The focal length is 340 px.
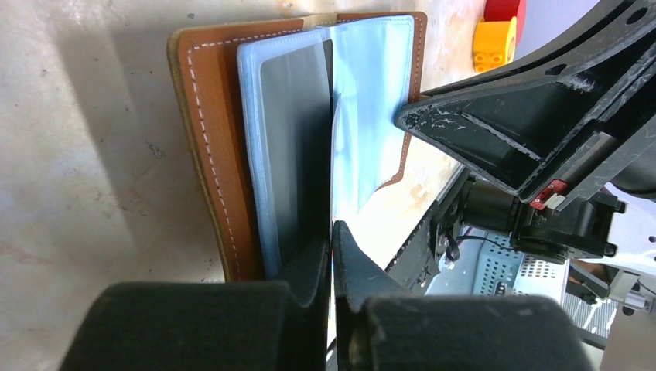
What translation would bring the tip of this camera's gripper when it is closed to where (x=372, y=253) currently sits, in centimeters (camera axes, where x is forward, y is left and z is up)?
(10.5, -3.0, -3.3)

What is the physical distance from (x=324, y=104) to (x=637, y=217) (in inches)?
14.73

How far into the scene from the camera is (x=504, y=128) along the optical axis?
181mm

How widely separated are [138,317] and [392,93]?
170mm

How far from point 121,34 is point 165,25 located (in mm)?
12

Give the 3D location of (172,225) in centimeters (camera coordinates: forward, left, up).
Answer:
(10.7, 5.2, -1.3)

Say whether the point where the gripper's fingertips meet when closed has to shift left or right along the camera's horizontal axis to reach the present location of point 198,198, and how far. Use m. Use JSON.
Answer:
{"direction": "left", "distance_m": 0.046}

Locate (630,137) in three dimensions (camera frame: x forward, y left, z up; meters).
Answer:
(0.149, -0.133, 0.022)

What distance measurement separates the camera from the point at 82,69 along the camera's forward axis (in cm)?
7.8

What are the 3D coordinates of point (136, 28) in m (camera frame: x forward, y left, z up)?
(0.085, 0.051, 0.040)

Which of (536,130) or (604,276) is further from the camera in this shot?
(604,276)

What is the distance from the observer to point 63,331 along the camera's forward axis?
3.48 inches

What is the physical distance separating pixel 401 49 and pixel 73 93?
14.3 centimetres

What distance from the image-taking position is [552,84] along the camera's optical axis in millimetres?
162

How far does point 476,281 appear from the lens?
0.763 meters

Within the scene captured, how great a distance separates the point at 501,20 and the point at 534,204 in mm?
246

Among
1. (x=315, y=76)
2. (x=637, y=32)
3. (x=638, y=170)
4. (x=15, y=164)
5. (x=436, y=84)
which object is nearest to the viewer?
(x=15, y=164)

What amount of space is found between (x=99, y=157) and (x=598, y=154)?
20.3 cm

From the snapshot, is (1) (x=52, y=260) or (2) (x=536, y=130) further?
(2) (x=536, y=130)

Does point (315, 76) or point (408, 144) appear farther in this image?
point (408, 144)

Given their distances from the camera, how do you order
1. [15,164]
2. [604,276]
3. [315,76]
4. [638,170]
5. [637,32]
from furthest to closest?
1. [604,276]
2. [638,170]
3. [637,32]
4. [315,76]
5. [15,164]

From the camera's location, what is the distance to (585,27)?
16.6 centimetres

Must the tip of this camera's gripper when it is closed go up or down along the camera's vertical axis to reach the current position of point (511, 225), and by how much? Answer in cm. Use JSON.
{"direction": "down", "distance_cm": 2.7}

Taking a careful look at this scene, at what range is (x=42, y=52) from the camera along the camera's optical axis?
7.1 centimetres

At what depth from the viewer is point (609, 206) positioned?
13.14 inches

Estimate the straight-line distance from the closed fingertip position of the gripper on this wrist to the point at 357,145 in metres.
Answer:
0.047

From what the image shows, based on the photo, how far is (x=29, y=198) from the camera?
7.5 cm
